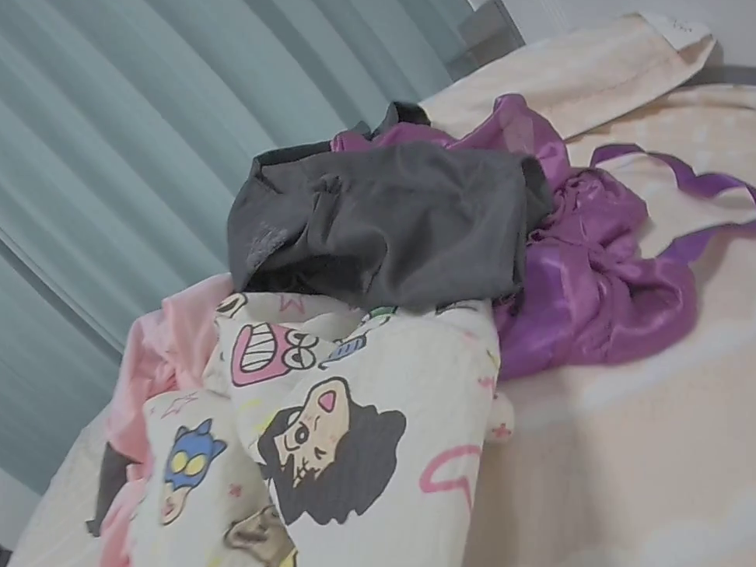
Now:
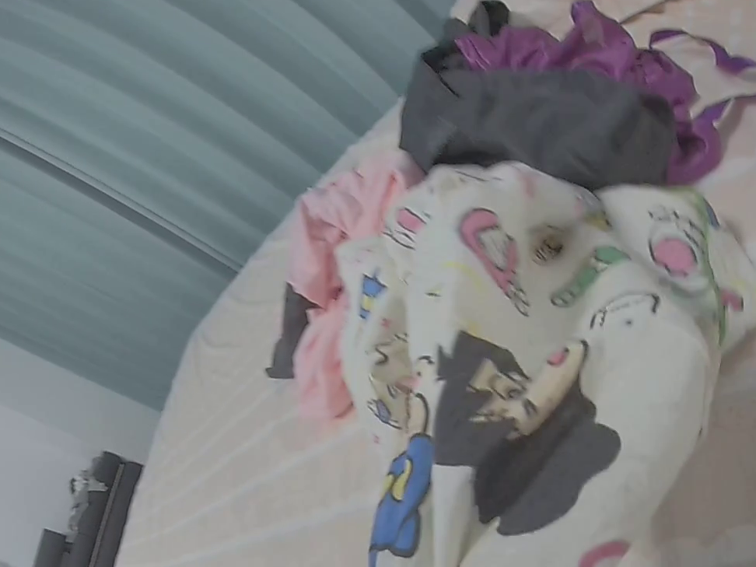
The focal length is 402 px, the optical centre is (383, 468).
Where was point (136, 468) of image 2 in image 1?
[6, 557]
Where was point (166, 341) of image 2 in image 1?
[61, 428]
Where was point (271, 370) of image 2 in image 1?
[91, 524]
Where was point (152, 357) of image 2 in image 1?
[45, 442]
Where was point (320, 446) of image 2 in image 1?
out of view
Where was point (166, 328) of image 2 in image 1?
[63, 414]
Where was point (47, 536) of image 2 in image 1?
out of view
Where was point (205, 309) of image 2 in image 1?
[105, 403]
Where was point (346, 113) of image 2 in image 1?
hidden
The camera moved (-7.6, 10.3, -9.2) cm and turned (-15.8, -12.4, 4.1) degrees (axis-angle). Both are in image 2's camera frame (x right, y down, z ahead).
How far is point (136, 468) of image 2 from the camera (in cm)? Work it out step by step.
Match in image 1: (6, 557)
Lens distortion: too large to triangulate
Estimated depth ~ 257.0 cm
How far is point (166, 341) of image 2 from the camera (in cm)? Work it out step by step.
Match in image 1: (61, 428)
Lens distortion: too large to triangulate
Estimated depth ~ 211.3 cm
